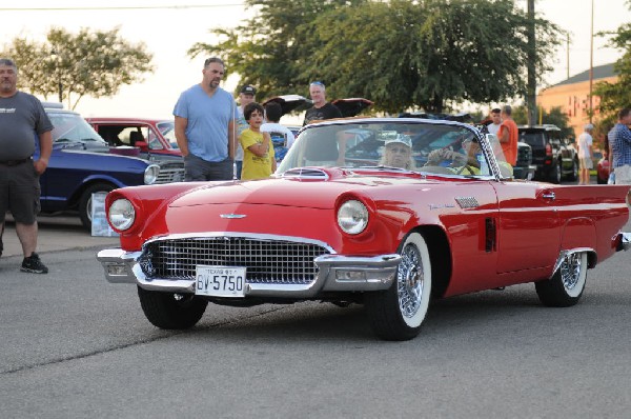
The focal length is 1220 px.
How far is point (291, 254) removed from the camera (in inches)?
258

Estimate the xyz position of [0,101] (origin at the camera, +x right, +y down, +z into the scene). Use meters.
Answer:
(-2.75, -0.94, 10.66)

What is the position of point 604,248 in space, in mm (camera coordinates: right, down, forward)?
(2128, 291, 8984)

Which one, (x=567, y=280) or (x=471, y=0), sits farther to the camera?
(x=471, y=0)

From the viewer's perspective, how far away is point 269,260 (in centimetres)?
658

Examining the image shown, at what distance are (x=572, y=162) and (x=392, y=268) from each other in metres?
34.3

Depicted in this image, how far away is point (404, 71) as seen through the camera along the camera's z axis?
42.4 metres

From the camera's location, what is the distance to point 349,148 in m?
7.93

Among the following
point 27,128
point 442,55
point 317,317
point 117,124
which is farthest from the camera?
point 442,55

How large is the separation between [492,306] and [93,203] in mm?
7976

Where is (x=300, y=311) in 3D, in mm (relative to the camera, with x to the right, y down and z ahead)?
(-103, 683, 8203)

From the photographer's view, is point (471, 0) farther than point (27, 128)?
Yes

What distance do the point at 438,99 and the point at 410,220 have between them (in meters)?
35.9

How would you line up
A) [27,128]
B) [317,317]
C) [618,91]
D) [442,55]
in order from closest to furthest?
[317,317]
[27,128]
[442,55]
[618,91]

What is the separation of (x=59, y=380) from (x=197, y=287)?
1.22 meters

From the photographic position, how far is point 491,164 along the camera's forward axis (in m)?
8.13

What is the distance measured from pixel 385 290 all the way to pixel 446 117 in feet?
8.90

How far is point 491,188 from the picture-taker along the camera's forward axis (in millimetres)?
7762

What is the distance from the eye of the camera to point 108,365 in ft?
19.7

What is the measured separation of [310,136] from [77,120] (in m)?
9.31

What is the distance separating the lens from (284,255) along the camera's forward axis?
258 inches

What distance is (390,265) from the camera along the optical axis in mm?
6410

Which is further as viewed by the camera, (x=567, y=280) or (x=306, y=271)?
(x=567, y=280)
